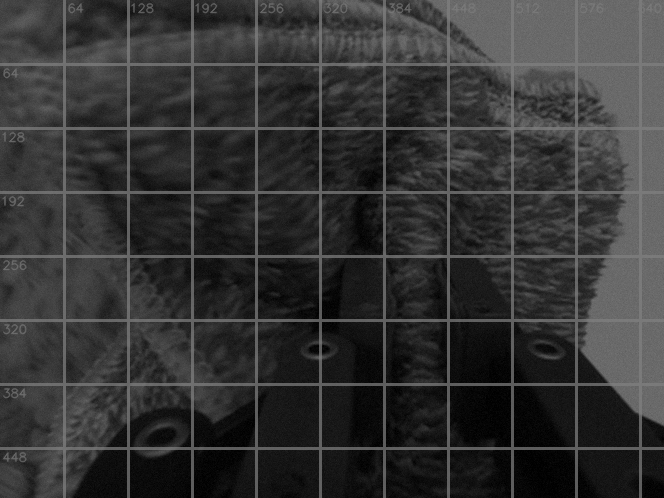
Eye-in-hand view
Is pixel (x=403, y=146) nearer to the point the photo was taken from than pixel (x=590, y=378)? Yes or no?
No

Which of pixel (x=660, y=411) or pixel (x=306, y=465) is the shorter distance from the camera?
Pixel (x=306, y=465)

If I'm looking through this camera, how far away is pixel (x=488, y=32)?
0.278 meters

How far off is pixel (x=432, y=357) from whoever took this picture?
0.086 meters

